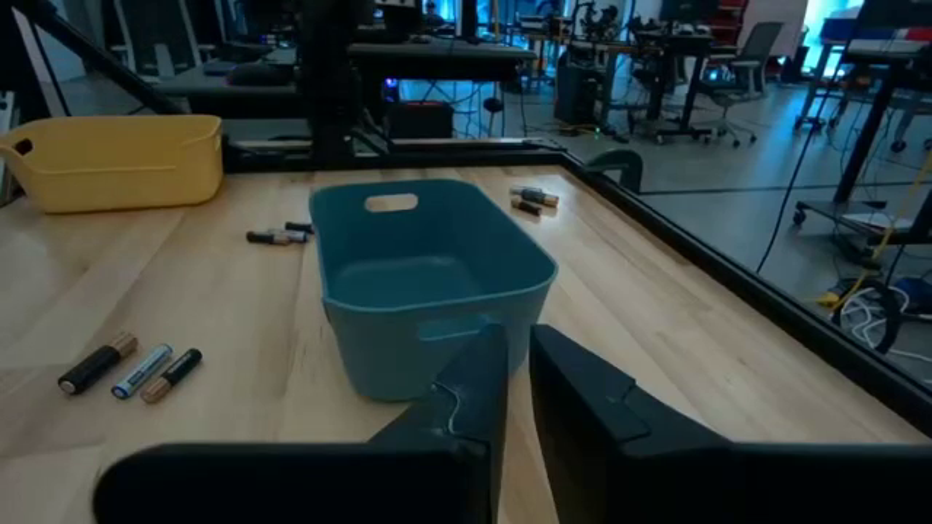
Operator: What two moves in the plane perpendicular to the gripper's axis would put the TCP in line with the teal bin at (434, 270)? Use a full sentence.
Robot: Move the gripper 1.8 inches to the left and 4.1 inches down.
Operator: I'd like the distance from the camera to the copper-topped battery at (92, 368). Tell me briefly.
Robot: It's about 11.7 inches away.
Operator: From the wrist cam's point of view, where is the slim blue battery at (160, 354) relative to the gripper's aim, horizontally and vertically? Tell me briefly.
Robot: I'd say 8.6 inches to the left and 4.4 inches down.
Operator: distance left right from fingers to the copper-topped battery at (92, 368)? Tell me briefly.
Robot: Maybe 9.8 inches to the left.
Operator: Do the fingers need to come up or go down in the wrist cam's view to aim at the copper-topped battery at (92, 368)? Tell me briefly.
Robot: Camera frame says down.
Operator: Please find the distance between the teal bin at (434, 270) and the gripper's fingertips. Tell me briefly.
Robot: That's about 13.0 inches.
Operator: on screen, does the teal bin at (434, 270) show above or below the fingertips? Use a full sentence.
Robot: The teal bin at (434, 270) appears above the fingertips in the picture.
